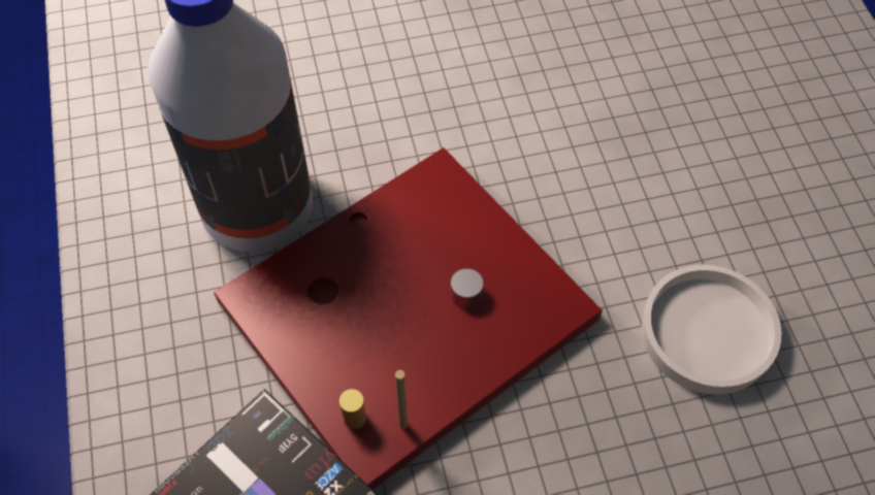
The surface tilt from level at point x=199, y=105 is 60 deg.
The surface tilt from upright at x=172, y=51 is 30 deg.
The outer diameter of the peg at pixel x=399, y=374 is 0.4cm.
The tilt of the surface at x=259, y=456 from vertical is 90 deg.
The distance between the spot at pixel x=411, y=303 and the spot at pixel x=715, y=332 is 16.8cm.
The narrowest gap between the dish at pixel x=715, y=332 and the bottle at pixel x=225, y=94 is 20.0cm.
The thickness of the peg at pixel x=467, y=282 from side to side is 1.7cm.
